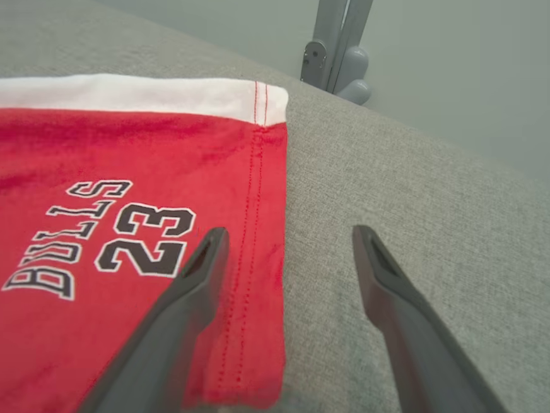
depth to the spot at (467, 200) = 0.207 m
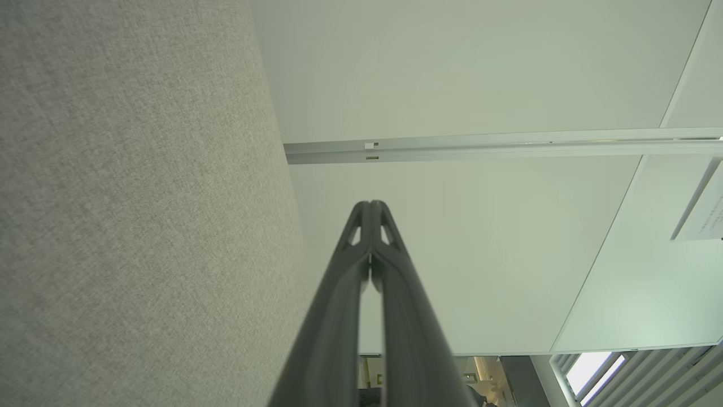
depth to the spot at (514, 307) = 1.005 m
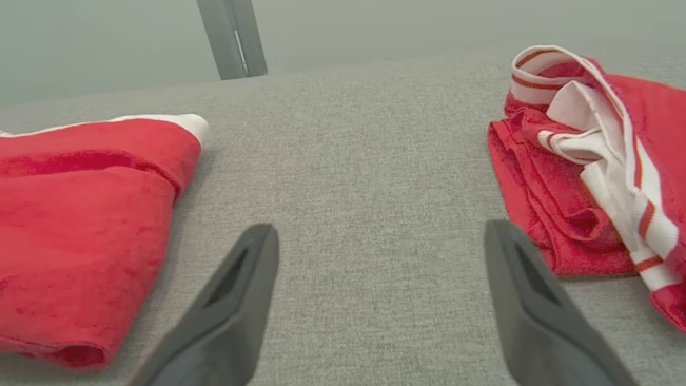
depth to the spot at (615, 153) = 0.221 m
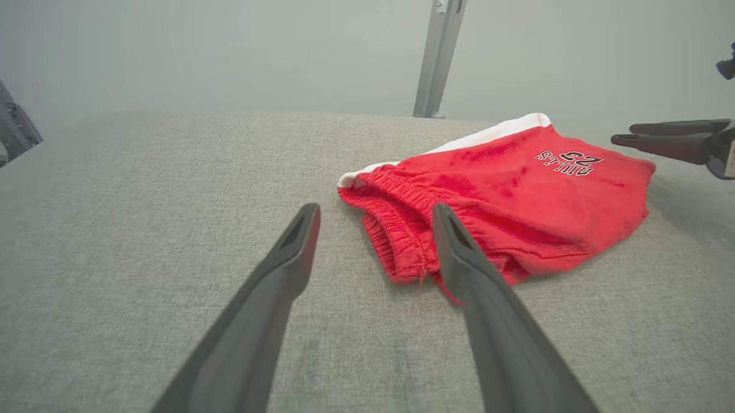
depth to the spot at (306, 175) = 0.257 m
